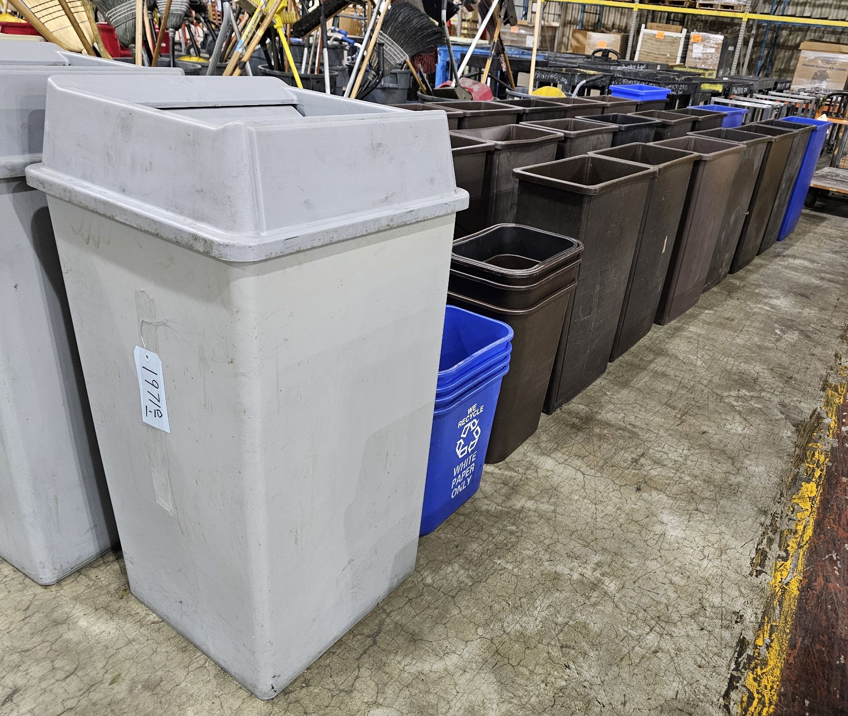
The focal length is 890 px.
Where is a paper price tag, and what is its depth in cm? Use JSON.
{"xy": [152, 389], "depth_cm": 149.2}
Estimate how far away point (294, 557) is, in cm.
155.6
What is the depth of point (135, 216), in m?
1.360
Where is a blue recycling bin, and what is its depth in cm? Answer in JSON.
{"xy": [464, 411], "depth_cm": 194.2}
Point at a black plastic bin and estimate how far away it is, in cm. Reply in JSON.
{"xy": [604, 259], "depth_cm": 246.3}
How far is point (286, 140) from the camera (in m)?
1.310
